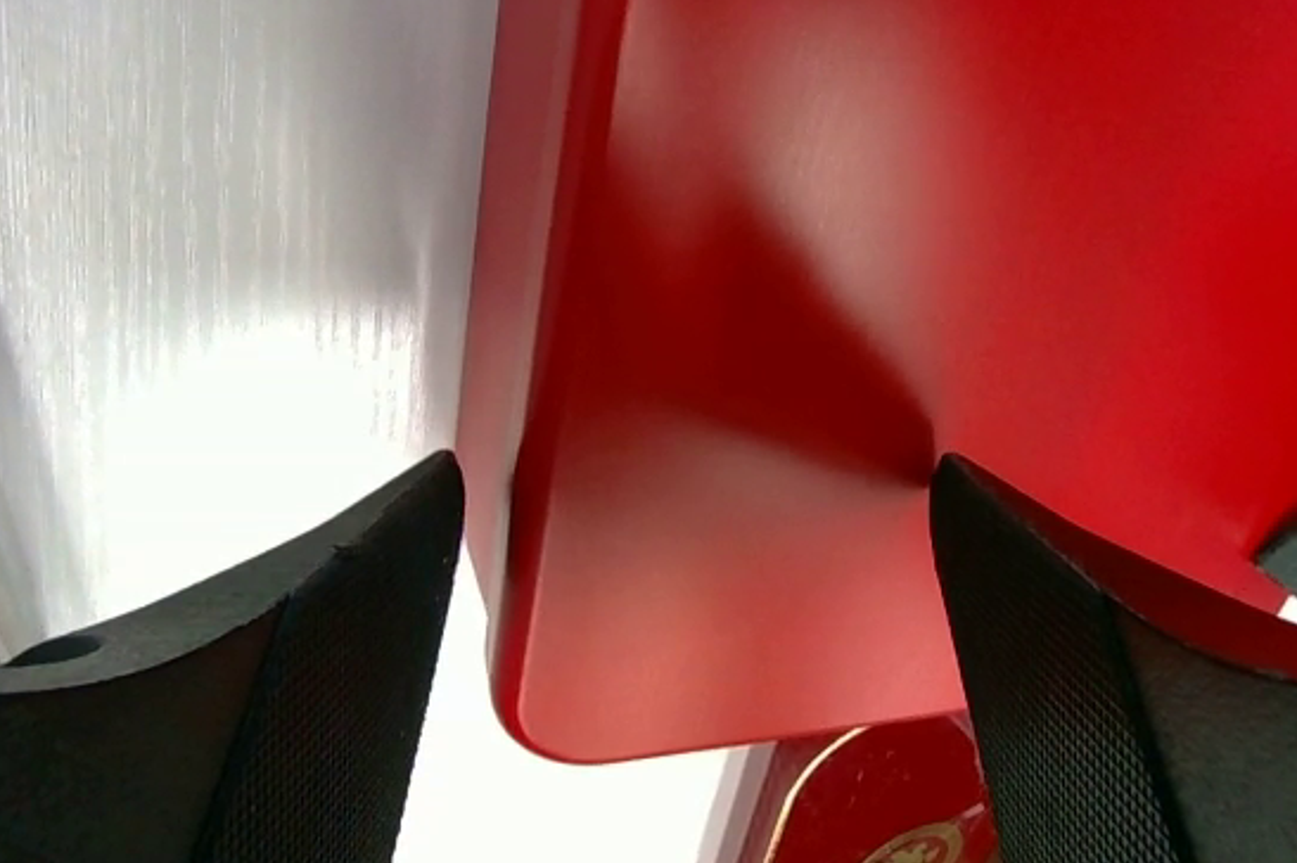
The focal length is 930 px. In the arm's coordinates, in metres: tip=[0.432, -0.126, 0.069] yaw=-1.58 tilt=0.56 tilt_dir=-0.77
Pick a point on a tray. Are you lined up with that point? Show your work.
Tray: pixel (821, 835)
Spot straight below the gripper: (695, 479)
Gap right in the picture ≈ 0.070 m
Gap up in the picture ≈ -0.203 m
Picture right, in the arm's axes = (cos(yaw), sin(yaw)) = (cos(-1.58), sin(-1.58)) = (-0.009, -1.000)
Picture up, in the arm's axes = (-sin(yaw), cos(yaw)) = (1.000, -0.009)
Move = gap right × picture right + gap up × picture up = 0.070 × (-0.009, -1.000) + (-0.203) × (1.000, -0.009) = (-0.204, -0.068) m
Target = tip + move = (0.432, -0.126) + (-0.204, -0.068) = (0.228, -0.194) m
Distance to move = √((-0.204)² + (-0.068)²) = 0.215 m
Lined up (within 0.02 m)? 0.215 ≥ 0.02, so no
